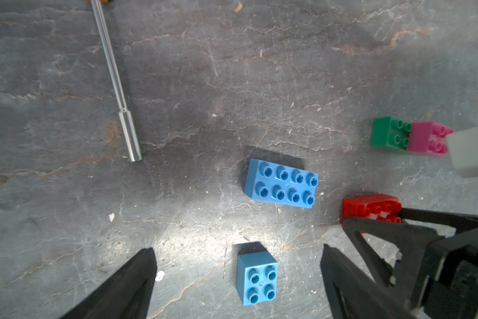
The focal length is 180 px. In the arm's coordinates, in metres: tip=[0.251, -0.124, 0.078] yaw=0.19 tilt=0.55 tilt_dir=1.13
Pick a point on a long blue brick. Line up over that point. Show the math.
Long blue brick: at (281, 183)
Spot straight below the gripper: (208, 218)
Gap right in the picture ≈ 0.059 m
Gap up in the picture ≈ 0.028 m
Picture right, in the arm's axes = (cos(yaw), sin(yaw)) = (cos(0.19), sin(0.19)) = (0.982, 0.189)
Picture up, in the arm's axes = (-sin(yaw), cos(yaw)) = (-0.189, 0.982)
Move = gap right × picture right + gap up × picture up = 0.059 × (0.982, 0.189) + 0.028 × (-0.189, 0.982) = (0.053, 0.039) m
New position = tip + move = (0.251, -0.124) + (0.053, 0.039) = (0.304, -0.085) m
Length of the move = √(0.053² + 0.039²) = 0.066 m
Already lined up (within 0.02 m)? 0.066 ≥ 0.02, so no
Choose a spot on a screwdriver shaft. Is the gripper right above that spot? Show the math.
Screwdriver shaft: at (116, 81)
Spot straight below the gripper: (208, 218)
Gap right in the picture ≈ -0.065 m
Gap up in the picture ≈ 0.098 m
Picture right, in the arm's axes = (cos(yaw), sin(yaw)) = (cos(0.19), sin(0.19)) = (0.982, 0.189)
Picture up, in the arm's axes = (-sin(yaw), cos(yaw)) = (-0.189, 0.982)
Move = gap right × picture right + gap up × picture up = -0.065 × (0.982, 0.189) + 0.098 × (-0.189, 0.982) = (-0.082, 0.084) m
New position = tip + move = (0.251, -0.124) + (-0.082, 0.084) = (0.169, -0.040) m
Length of the move = √((-0.082)² + 0.084²) = 0.117 m
Lined up (within 0.02 m)? 0.117 ≥ 0.02, so no
